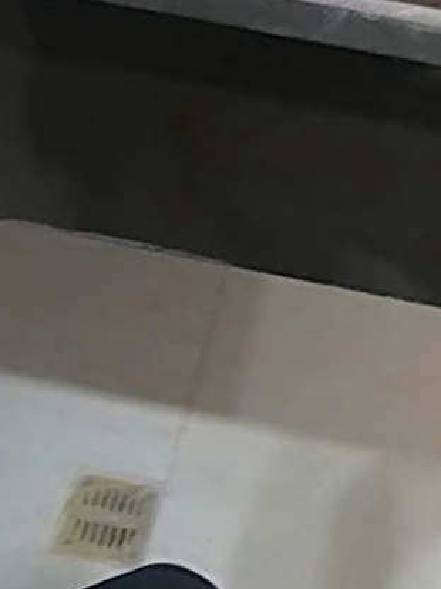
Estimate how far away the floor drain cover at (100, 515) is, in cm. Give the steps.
Edge pixels: (61, 510), (153, 530)
Actual size: about 11.0 cm
Apparent size = sqrt((153 - 61)^2 + (530 - 510)^2) = 94 px
Focal length: about 900 px
Depth = focal length * actual size / apparent size = 900 * 11.0 / 94 = 105.3 cm
